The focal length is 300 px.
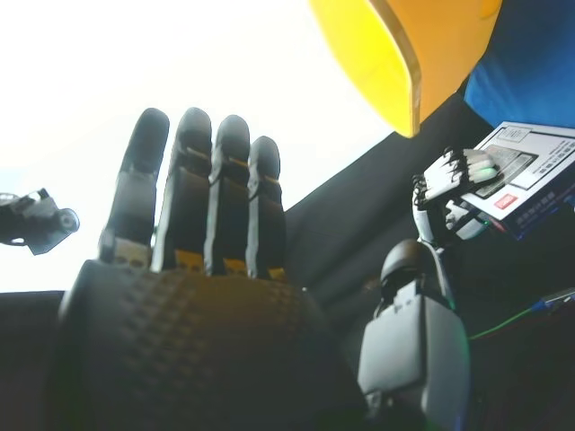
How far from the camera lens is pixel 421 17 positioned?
29.0 centimetres

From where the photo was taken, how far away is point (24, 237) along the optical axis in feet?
0.733

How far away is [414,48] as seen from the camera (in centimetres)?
29.9

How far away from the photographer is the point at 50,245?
0.232 meters

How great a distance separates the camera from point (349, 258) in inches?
34.07
